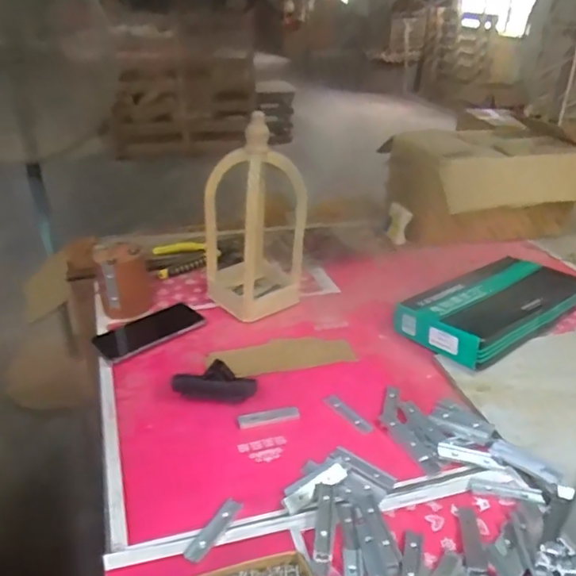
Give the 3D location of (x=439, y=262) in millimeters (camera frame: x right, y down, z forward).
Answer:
(302, -51, 1103)

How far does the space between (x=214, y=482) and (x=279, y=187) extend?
102.8 centimetres

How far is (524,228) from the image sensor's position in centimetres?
118.5

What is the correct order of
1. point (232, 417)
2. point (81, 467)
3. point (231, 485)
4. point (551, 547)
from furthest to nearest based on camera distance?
1. point (81, 467)
2. point (232, 417)
3. point (231, 485)
4. point (551, 547)

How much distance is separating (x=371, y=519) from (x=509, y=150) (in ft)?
2.717

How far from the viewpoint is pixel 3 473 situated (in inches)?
53.28

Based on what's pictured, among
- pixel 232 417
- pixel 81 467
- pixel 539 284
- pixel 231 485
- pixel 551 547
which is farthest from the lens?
pixel 81 467

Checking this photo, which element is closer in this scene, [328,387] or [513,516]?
[513,516]

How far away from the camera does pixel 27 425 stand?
148.2cm

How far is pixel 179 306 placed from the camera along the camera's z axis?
87.2cm

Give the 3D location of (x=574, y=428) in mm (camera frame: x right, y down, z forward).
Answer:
(358, 176, 696)

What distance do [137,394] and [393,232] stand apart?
66.6cm

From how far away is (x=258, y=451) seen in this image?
649 mm

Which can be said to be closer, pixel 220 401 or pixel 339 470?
pixel 339 470

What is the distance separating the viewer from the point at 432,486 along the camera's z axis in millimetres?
623

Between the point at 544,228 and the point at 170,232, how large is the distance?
0.792 meters

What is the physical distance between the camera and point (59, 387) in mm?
1728

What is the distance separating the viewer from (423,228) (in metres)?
1.115

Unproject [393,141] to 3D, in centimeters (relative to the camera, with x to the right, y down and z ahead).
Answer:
(23.0, -32.1, 121.8)

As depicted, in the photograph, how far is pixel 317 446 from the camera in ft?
2.151

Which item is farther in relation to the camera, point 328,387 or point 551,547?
point 328,387

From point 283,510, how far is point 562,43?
1403 millimetres

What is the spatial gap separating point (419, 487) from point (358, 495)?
0.074 m
